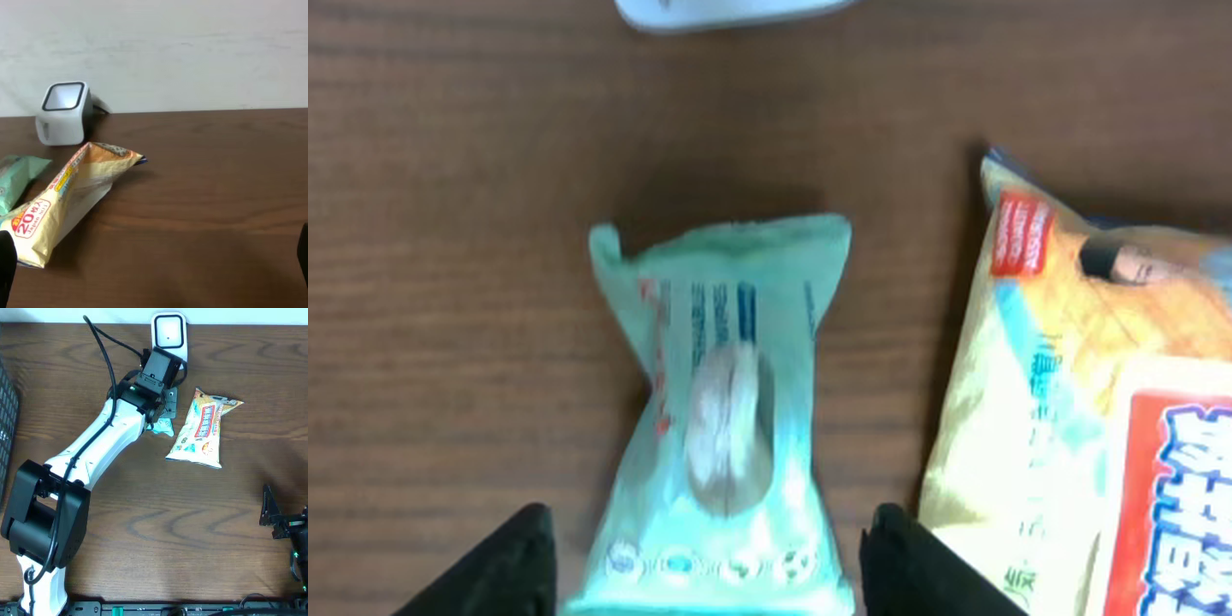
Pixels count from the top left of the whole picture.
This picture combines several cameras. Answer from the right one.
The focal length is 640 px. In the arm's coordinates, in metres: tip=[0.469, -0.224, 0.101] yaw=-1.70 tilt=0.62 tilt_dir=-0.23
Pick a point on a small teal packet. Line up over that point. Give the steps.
Small teal packet: pixel (720, 435)
Going straight down, the gripper lands at: (683, 495)
Error right in the picture ≈ 0.009 m
Error up in the picture ≈ 0.014 m
Picture right, in the arm's axes = (cos(yaw), sin(yaw)) = (cos(-1.70), sin(-1.70)) = (-0.129, -0.992)
Picture up, in the arm's axes = (-sin(yaw), cos(yaw)) = (0.992, -0.129)
Move = error right × picture right + error up × picture up = 0.009 × (-0.129, -0.992) + 0.014 × (0.992, -0.129) = (0.013, -0.011) m
Target = tip + move = (0.469, -0.224) + (0.013, -0.011) = (0.482, -0.235) m
Length of the move = √(0.013² + (-0.011)²) = 0.017 m
Lined up already (within 0.02 m)? 0.017 < 0.02, so yes
